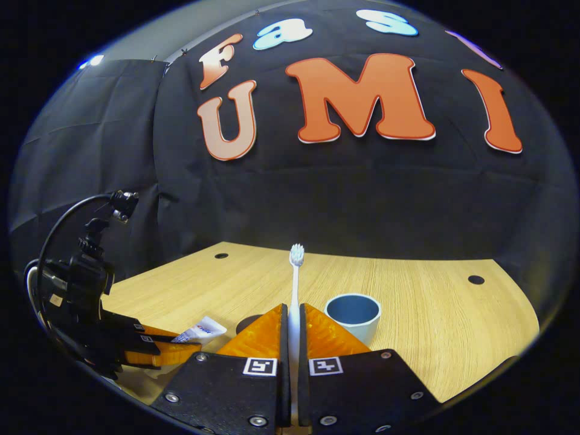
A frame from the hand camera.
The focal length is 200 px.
What's the spatial distance between the cup at (x=354, y=315) and pixel (x=313, y=102)? -> Roughly 57.9 cm.
Depth to the cup at (x=354, y=315), please. -> Roughly 25.1 cm.
Compare the depth of pixel (x=193, y=371) and pixel (x=313, y=102); which is closer to the camera? -> Pixel (x=193, y=371).
What is the true 3D distance from pixel (x=422, y=339) to pixel (x=193, y=371)? -> Roughly 34.0 cm.
In this picture, how far from the camera is pixel (x=184, y=321)? -> Roughly 33.1 cm.
What distance separates pixel (x=444, y=293) from the camera? -> Roughly 31.0 cm.
Please determine how far apart pixel (x=444, y=293) and pixel (x=184, y=321) are. -> Roughly 58.3 cm.
